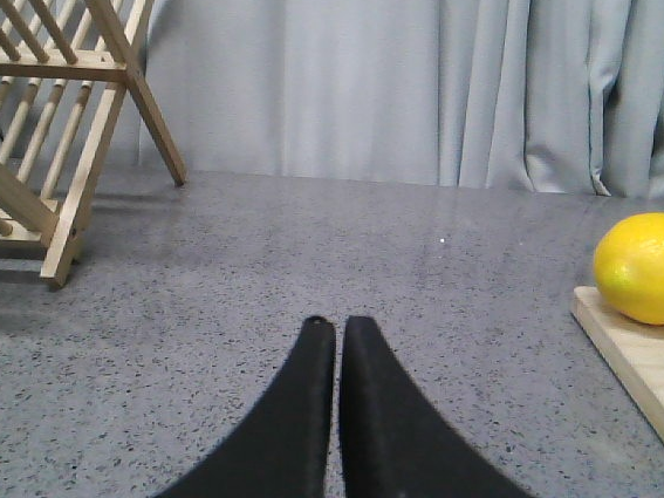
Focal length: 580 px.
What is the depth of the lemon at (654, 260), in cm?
34.8
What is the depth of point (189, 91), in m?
0.696
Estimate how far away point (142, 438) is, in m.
0.261
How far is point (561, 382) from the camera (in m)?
0.319
